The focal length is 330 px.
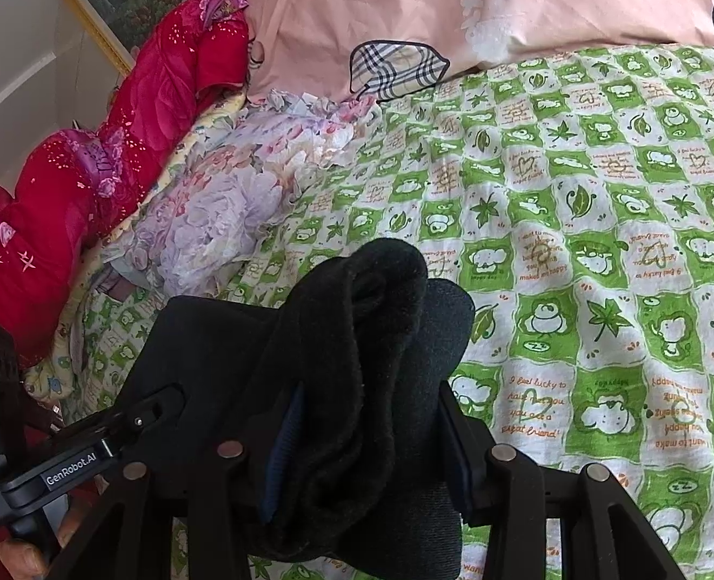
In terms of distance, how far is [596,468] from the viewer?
6.0cm

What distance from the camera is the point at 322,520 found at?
7.8 centimetres

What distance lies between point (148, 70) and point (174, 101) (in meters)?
0.091

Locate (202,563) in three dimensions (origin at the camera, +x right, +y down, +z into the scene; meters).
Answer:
(-0.029, 0.049, 0.040)

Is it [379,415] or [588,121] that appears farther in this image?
[588,121]

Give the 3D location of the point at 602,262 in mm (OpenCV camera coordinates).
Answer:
(143, -18, 155)

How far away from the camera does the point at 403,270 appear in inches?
4.77

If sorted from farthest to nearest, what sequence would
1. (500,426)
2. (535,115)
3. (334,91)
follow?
(334,91) → (535,115) → (500,426)

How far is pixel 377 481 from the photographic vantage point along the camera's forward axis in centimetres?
8.4

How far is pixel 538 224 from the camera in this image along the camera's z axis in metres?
0.188

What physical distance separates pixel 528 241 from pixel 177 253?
1.339ft

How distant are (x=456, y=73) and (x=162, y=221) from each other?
457mm

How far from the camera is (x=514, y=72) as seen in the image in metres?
0.291

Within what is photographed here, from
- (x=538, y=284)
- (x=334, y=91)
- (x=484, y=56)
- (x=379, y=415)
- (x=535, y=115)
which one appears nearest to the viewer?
(x=379, y=415)

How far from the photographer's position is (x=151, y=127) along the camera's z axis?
41.8 centimetres

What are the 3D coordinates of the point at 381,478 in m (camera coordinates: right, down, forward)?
(0.007, 0.054, 0.085)

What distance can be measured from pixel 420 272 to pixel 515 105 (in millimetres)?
270

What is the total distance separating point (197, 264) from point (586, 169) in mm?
425

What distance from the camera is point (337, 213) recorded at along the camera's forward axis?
34.5 cm

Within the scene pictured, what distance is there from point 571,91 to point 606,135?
7.7cm

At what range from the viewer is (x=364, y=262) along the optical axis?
11.3 cm

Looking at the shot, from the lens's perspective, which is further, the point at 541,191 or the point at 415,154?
the point at 415,154

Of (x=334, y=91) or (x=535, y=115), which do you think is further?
(x=334, y=91)
